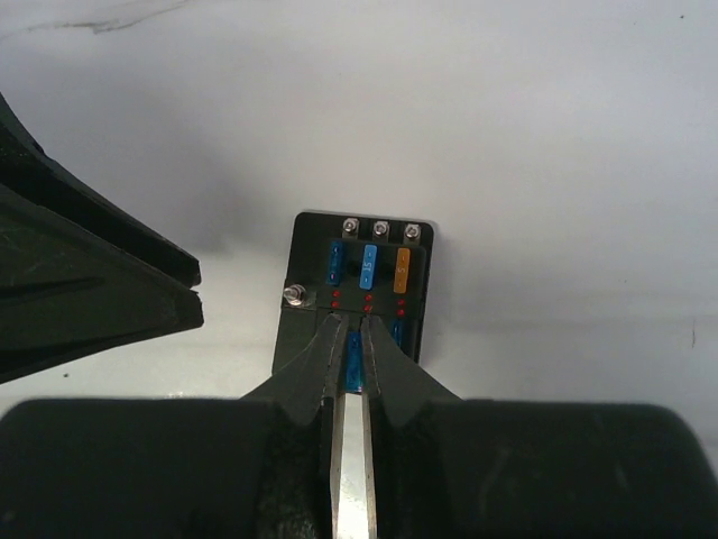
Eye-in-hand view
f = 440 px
[INFO] measured depth of the spot at pixel (540,153): 21.1 centimeters.
[INFO] depth at the spot at pixel (690,280): 19.3 centimeters.
[INFO] the spot at pixel (549,238) distance from lens: 20.6 centimeters.
[INFO] camera distance the spot at pixel (666,400) minus the spot at pixel (30,310): 5.6 centimeters.
[INFO] the spot at pixel (30,310) distance from the spot at pixel (549,238): 20.4 centimeters.
[INFO] the spot at pixel (327,138) z-depth: 23.2 centimeters.
[INFO] lens-to-spot at pixel (424,158) distance: 22.1 centimeters.
